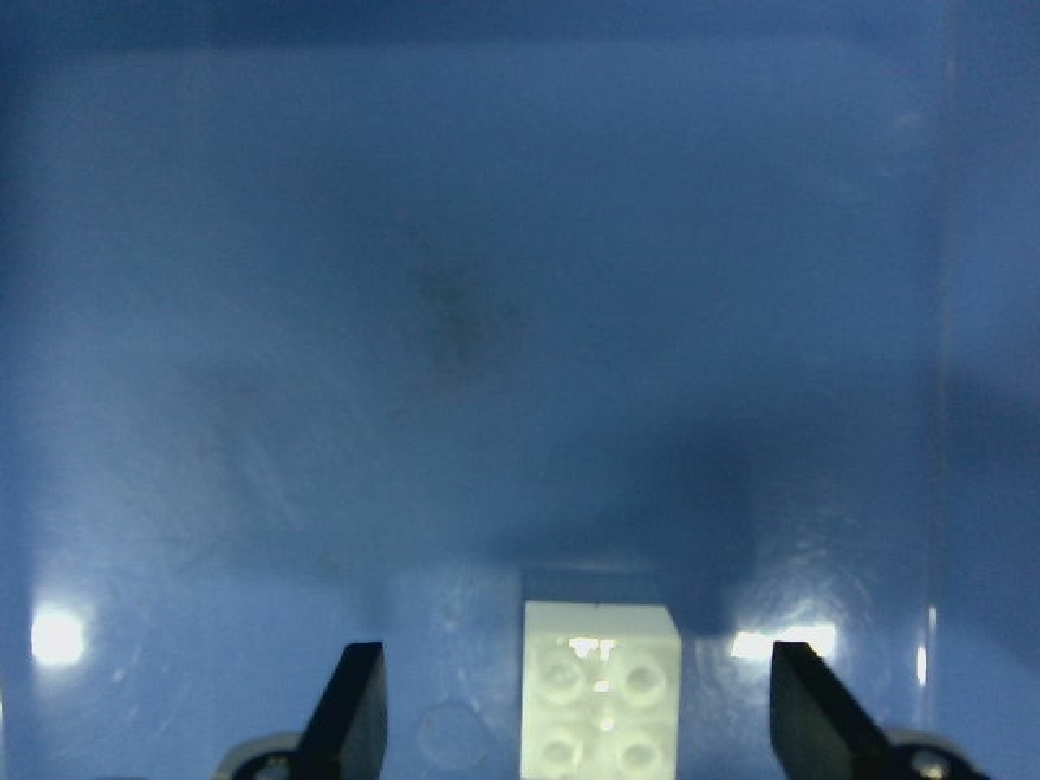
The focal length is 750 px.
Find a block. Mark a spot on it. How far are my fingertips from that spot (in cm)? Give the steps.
Where the fingertips would meet: pixel (582, 662), depth ~ 16.0 cm
Block: pixel (602, 662), depth ~ 16.5 cm
Forward = object depth - fingertip depth = 16.5 - 16.0 = 0.5 cm
Right of the fingertips ~ 0.5 cm
Down from the fingertips ~ 0.2 cm
Total distance = sqrt(forward**2 + right**2 + down**2) = sqrt(0.5**2 + 0.5**2 + 0.2**2) = 0.7 cm
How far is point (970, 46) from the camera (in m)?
0.17
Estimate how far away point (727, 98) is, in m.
0.17
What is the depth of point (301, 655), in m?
0.19
